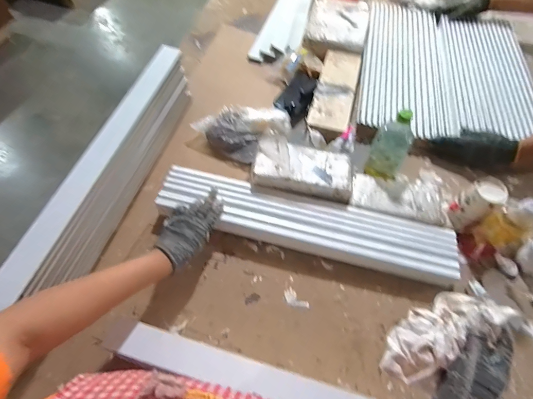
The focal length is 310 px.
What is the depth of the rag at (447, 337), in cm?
41.4
